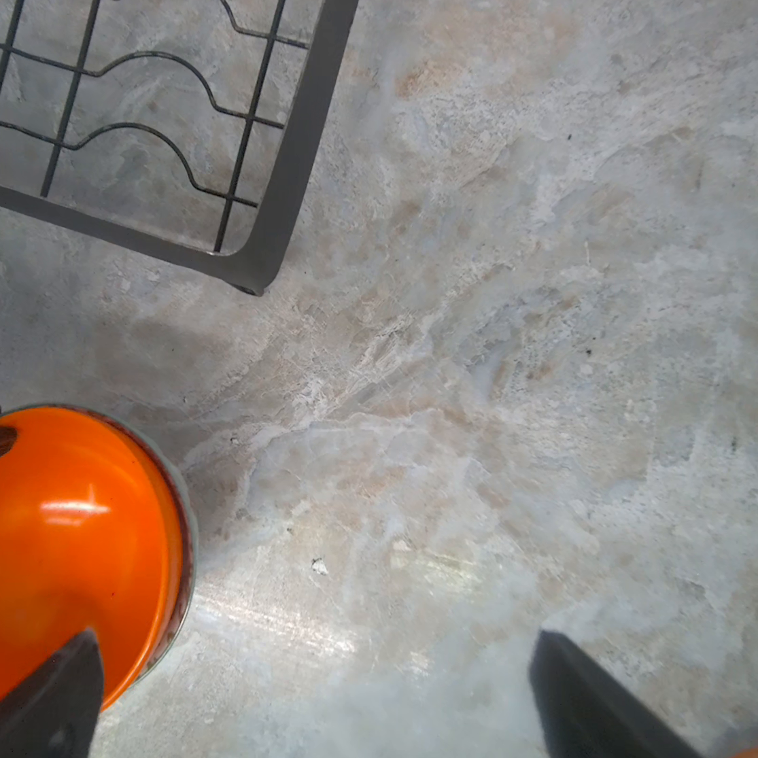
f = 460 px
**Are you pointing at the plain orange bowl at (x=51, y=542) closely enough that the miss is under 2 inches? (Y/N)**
N

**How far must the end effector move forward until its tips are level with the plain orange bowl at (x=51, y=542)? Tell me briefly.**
Estimated 3.7 inches.

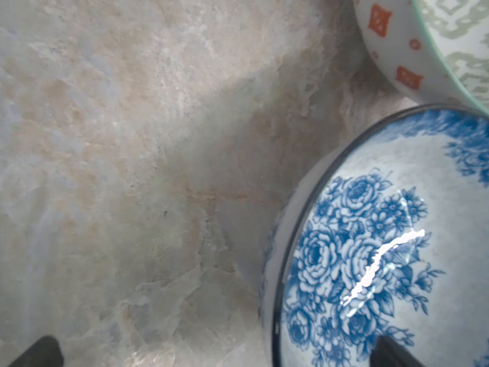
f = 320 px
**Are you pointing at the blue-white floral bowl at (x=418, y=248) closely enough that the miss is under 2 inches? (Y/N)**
N

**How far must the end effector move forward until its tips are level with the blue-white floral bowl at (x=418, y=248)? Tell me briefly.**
Estimated 2.1 inches.

